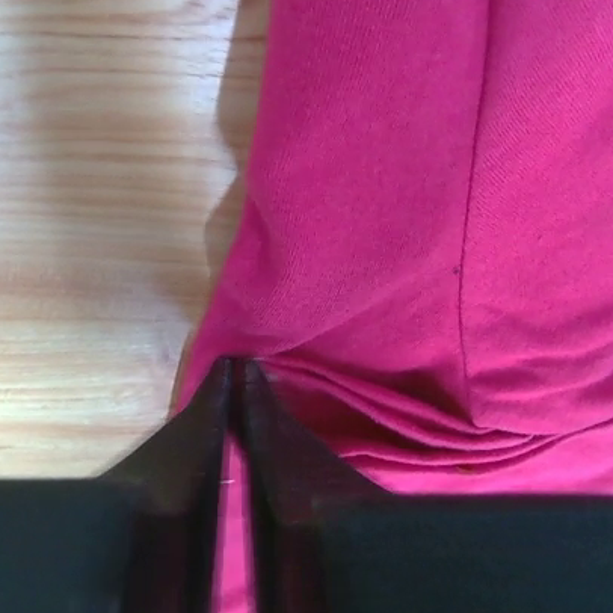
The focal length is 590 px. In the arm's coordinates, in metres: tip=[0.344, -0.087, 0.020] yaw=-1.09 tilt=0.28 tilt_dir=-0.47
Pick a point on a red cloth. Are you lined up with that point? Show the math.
Red cloth: at (465, 277)
Going straight down, the gripper lands at: (228, 352)
Offset right in the picture ≈ 0.054 m
Offset up in the picture ≈ 0.027 m
Picture right, in the arm's axes = (cos(yaw), sin(yaw)) = (cos(-1.09), sin(-1.09)) = (0.462, -0.887)
Picture up, in the arm's axes = (-sin(yaw), cos(yaw)) = (0.887, 0.462)
Move = offset right · picture right + offset up · picture up = 0.054 · (0.462, -0.887) + 0.027 · (0.887, 0.462) = (0.049, -0.035) m
Target = tip + move = (0.344, -0.087) + (0.049, -0.035) = (0.393, -0.122) m
Length of the move = √(0.049² + (-0.035)²) = 0.060 m
Lined up (within 0.02 m)? 0.060 ≥ 0.02, so no
